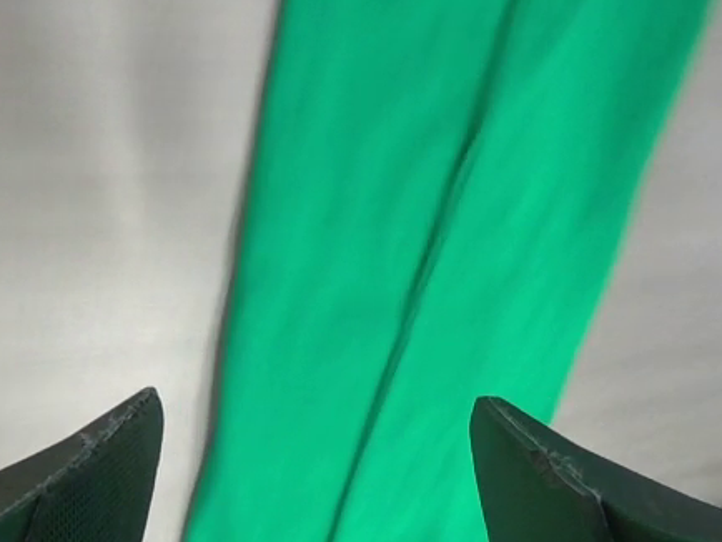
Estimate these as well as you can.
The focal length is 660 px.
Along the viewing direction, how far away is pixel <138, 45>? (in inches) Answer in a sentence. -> Seen from the camera, pixel <138, 45> lies at a depth of 9.0 inches.
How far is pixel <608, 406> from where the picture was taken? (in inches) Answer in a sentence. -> The estimated depth of pixel <608, 406> from the camera is 15.0 inches.
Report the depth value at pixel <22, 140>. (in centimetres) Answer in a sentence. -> The camera is separated from pixel <22, 140> by 21.9 centimetres.
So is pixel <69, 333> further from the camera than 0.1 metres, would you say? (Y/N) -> Y
